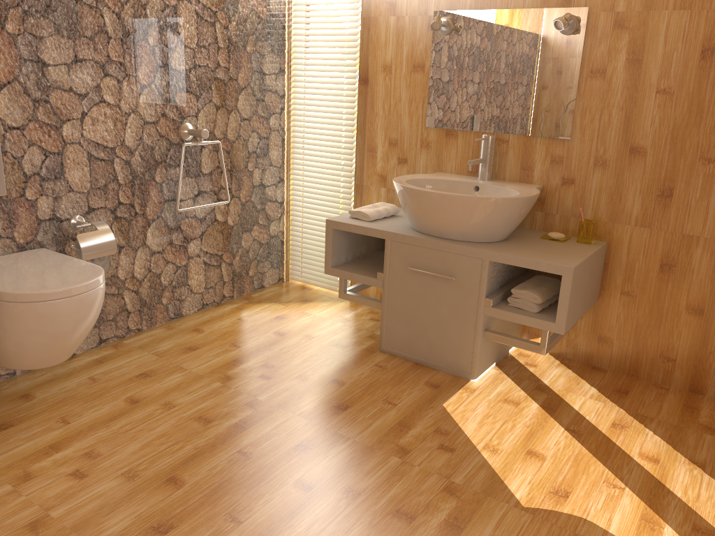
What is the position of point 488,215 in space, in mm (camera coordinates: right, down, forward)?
(518, -209, 2451)

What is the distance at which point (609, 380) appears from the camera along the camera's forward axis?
2.67 metres

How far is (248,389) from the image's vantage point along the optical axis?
245 cm

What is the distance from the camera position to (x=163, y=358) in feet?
8.82

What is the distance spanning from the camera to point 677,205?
8.08 ft

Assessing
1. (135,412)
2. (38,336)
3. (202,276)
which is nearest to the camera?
(38,336)

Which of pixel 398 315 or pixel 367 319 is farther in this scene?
pixel 367 319

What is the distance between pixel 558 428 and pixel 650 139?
47.2 inches

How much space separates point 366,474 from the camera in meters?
1.96

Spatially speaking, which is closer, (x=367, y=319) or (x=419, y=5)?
(x=419, y=5)

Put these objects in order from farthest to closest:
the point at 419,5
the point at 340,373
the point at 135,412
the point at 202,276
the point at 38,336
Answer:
the point at 202,276, the point at 419,5, the point at 340,373, the point at 135,412, the point at 38,336

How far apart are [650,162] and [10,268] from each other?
8.02 feet

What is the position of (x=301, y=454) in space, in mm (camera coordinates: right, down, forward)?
(-186, 617, 2046)

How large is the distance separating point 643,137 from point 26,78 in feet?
7.76

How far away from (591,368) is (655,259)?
560mm

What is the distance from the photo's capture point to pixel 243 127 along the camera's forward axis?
3.19 metres

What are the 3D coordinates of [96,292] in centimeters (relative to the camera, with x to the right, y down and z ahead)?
(-89, 8, 210)

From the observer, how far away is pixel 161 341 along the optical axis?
2853 mm

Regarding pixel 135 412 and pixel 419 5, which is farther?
pixel 419 5

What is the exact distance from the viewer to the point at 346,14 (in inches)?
123

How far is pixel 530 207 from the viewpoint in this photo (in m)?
2.55

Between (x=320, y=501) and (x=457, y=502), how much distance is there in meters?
0.41

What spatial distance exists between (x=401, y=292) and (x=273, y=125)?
1.28 m
